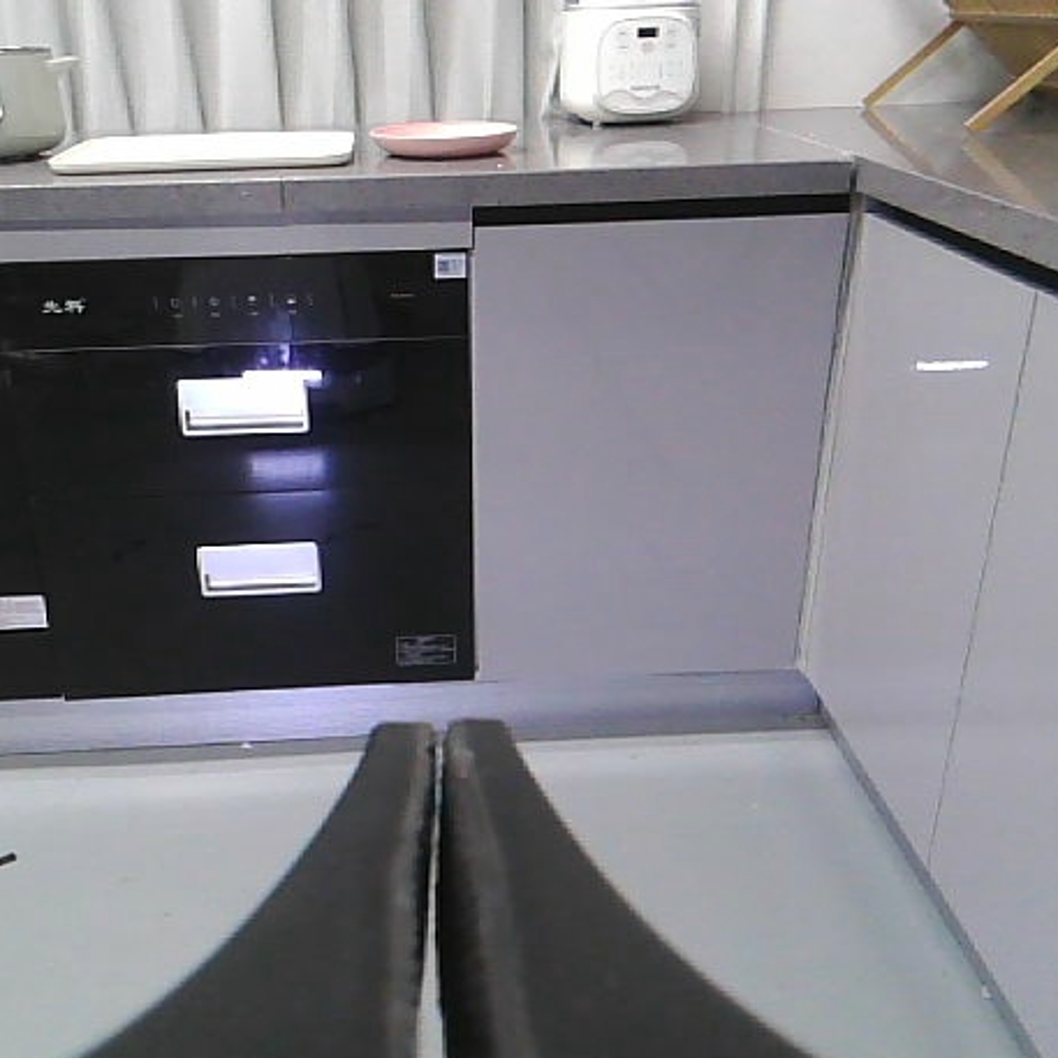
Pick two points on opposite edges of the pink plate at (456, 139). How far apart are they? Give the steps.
Actual size ≈ 17.2 cm
Edge pixels: (378, 143), (513, 137)
Size in the image = sqrt((513 - 378)^2 + (143 - 137)^2) = 135 px
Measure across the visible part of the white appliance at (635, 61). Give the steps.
Actual size ≈ 20.3 cm
Edge pixels: (561, 61), (695, 61)
Size in the image = 695 - 561 = 134 px
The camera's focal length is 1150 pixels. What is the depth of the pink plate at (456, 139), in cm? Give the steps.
Depth = focal length * actual size / size in the image = 1150 * 17.2 / 135 = 146.5 cm
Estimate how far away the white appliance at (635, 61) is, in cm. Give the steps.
Depth = focal length * actual size / size in the image = 1150 * 20.3 / 134 = 174.2 cm
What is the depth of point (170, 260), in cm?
139.1
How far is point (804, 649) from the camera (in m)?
1.649
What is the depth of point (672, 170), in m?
1.359
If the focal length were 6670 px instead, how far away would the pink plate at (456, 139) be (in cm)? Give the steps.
Depth = focal length * actual size / size in the image = 6670 * 17.2 / 135 = 849.8 cm
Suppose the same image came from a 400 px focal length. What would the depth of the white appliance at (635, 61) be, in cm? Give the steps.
Depth = focal length * actual size / size in the image = 400 * 20.3 / 134 = 60.6 cm
